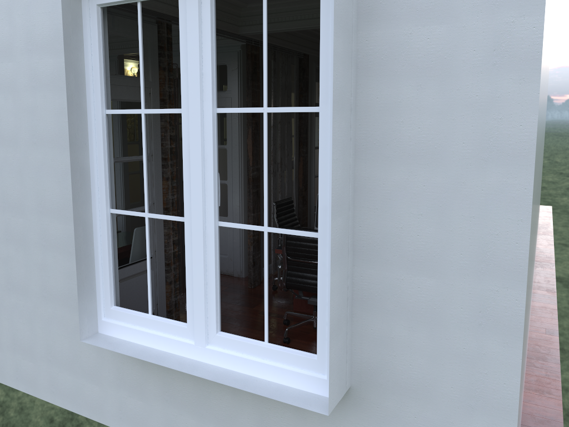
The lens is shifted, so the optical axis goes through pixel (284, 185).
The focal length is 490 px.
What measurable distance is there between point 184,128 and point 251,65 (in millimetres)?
3083

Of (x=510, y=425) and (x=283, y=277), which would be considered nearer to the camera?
(x=510, y=425)

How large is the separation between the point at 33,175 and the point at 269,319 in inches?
100

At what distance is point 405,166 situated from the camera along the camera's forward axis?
2.04 metres

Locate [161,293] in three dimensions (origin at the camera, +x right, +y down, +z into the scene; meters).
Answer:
(-1.10, 0.97, 4.42)

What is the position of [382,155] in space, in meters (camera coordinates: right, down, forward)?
(0.41, -0.13, 2.09)

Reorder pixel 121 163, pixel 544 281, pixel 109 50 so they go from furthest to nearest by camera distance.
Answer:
pixel 109 50
pixel 544 281
pixel 121 163

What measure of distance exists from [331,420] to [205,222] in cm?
113

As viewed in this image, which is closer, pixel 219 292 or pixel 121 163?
pixel 219 292

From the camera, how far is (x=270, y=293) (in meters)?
5.48

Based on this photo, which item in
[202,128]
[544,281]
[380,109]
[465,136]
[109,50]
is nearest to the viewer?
[465,136]

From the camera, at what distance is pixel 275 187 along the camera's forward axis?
6.06 metres

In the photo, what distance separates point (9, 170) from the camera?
10.8ft

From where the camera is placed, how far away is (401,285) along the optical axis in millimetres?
2113

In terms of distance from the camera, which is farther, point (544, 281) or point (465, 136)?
point (544, 281)

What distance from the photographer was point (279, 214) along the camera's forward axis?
5.44 metres

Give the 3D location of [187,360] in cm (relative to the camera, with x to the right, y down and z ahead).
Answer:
(-50, 89, 253)

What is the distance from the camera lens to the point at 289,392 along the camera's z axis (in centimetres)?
223

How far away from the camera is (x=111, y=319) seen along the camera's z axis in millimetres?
2815

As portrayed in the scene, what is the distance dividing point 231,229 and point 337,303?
4.05 metres

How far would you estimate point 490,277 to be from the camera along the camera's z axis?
194 centimetres

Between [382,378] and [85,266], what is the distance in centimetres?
169

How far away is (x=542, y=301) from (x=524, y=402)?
221 centimetres
